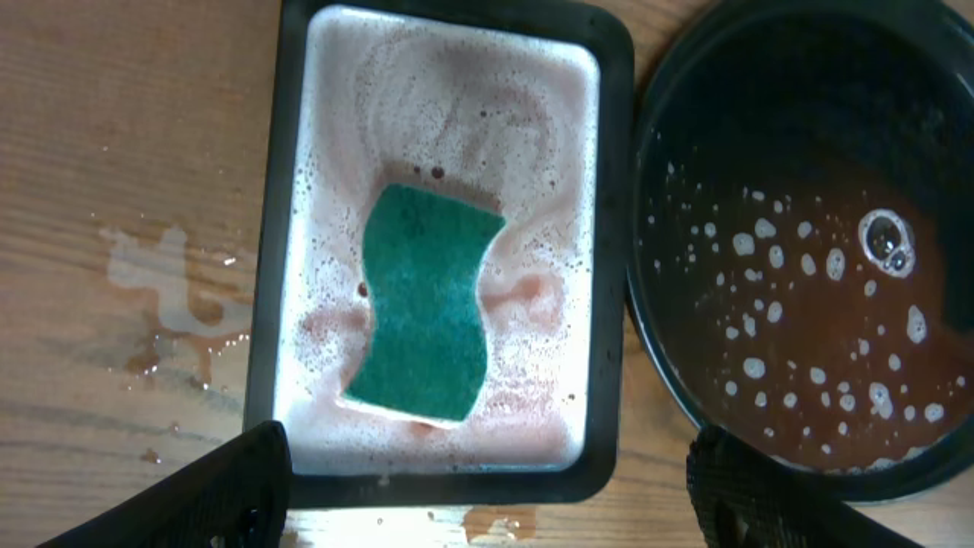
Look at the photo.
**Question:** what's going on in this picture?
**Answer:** a green-topped sponge sits in a dark-rimmed rectangular tray of soapy water on a wooden surface, next to a round dark container of liquid with bubbles, with black gripper fingers at the bottom edge.

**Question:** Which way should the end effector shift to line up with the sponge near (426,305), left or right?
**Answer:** That's left.

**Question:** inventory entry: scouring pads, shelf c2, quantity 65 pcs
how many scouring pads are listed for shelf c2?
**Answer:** 65 pcs

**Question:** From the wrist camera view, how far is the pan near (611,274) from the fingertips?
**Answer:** About 219 mm straight-line.

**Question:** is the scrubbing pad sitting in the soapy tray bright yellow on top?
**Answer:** no, the top of it is green.

